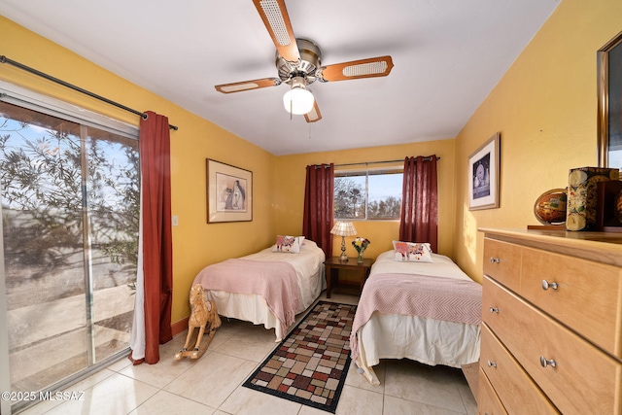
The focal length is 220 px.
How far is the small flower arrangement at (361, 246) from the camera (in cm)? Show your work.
Edges: (354, 248), (369, 240)
Real size ~ 25.7 cm
Apparent size = sqrt((369 - 354)**2 + (248 - 240)**2) = 17 px
Distance from the camera = focal length * real size / apparent size = 220 * 25.7 / 17 = 332.6 cm
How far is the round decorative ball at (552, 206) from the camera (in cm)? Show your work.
Edges: (552, 189), (551, 224)
Real size ~ 13.8 cm
Apparent size = sqrt((552 - 551)**2 + (224 - 189)**2) = 35 px
Distance from the camera = focal length * real size / apparent size = 220 * 13.8 / 35 = 86.7 cm
